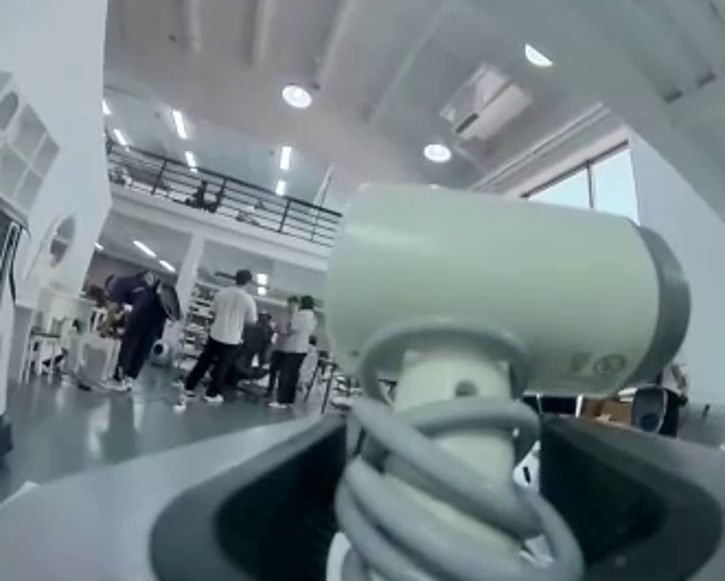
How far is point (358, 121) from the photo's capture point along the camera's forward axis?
4.857 metres

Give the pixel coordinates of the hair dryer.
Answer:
(491,294)

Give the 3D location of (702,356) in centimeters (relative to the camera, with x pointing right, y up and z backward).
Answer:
(293.6, -69.1, -195.1)

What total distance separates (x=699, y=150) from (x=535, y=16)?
1429mm

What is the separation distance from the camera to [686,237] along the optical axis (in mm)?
2201

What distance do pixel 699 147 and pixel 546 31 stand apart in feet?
4.360

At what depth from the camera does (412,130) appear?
4758 mm

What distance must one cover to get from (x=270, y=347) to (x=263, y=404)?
1.958 feet

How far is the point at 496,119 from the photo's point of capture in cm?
400.8

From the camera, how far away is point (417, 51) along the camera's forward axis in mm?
3404

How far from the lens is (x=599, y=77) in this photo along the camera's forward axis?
3.630 ft

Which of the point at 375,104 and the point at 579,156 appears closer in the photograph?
the point at 579,156

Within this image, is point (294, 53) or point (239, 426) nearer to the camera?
point (239, 426)

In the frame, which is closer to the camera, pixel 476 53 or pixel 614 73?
pixel 614 73

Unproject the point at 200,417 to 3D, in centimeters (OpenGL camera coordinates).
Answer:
(-126.6, -97.5, -247.6)

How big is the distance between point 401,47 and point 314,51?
1185mm

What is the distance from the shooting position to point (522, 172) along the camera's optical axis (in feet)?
13.966

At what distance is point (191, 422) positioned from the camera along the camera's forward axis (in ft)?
7.572
